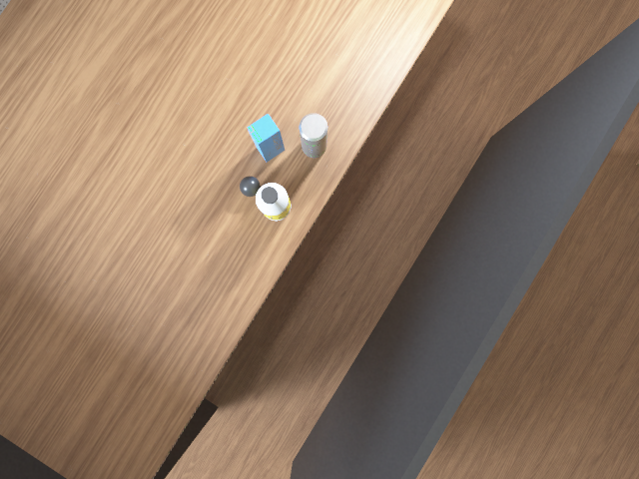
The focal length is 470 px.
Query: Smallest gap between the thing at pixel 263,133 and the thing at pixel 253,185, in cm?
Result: 4.2 centimetres.
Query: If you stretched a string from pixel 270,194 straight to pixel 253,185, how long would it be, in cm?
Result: 11.7 centimetres.
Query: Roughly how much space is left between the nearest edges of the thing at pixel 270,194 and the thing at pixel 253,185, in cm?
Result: 1.3 centimetres.
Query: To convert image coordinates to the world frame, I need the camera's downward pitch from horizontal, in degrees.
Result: 86°.
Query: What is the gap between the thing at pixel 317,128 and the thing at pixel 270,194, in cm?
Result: 9.4 centimetres.
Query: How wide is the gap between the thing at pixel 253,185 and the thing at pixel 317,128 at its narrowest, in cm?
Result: 11.2 centimetres.
